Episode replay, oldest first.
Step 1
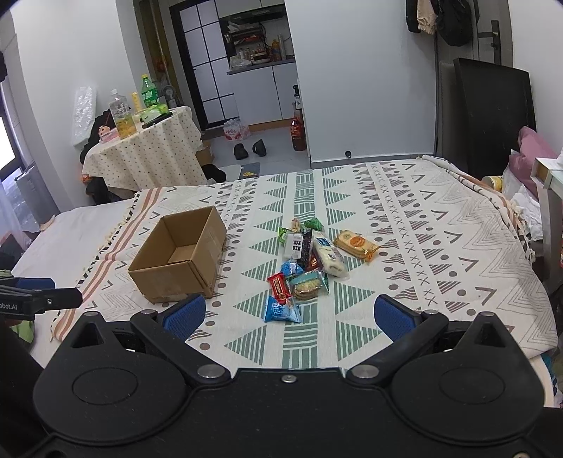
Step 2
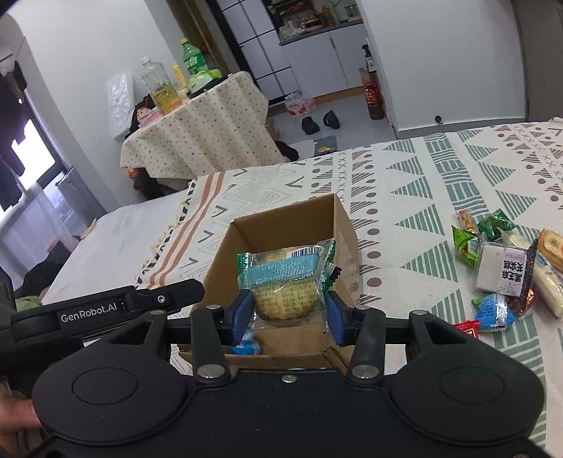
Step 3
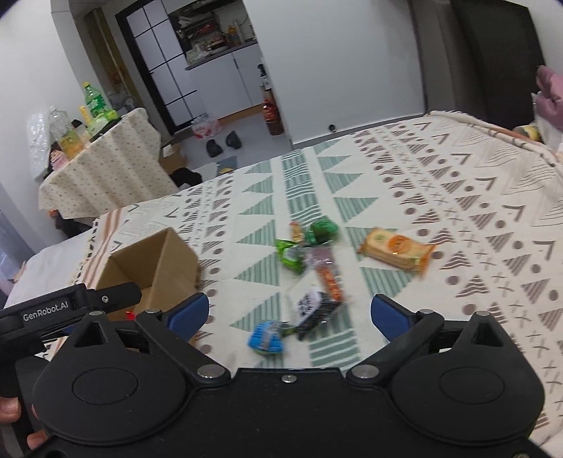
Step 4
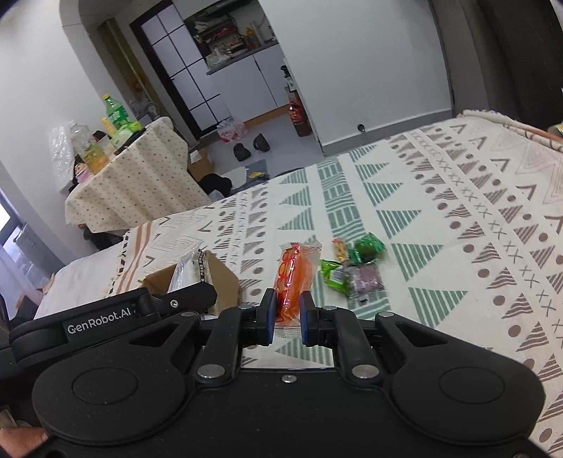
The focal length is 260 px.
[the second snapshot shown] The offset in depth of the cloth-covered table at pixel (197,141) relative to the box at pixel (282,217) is 0.45 m.
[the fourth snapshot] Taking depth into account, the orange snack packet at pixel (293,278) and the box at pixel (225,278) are 0.26 m apart.
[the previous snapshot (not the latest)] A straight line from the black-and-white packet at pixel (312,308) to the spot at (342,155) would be 0.39 m long.
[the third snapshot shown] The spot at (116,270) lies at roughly 0.39 m from the camera.
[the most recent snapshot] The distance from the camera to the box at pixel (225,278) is 0.38 m.
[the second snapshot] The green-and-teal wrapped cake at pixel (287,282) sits 0.14 m from the camera.
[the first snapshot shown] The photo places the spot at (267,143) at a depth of 2.46 m.
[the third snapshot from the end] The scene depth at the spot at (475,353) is 0.05 m.
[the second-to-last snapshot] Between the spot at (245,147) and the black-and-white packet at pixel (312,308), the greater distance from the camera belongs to the spot at (245,147).
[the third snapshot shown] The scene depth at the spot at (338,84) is 1.34 m.
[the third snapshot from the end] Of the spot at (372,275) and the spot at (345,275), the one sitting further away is the spot at (372,275).
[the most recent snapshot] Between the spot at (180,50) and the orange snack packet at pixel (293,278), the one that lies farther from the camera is the spot at (180,50).
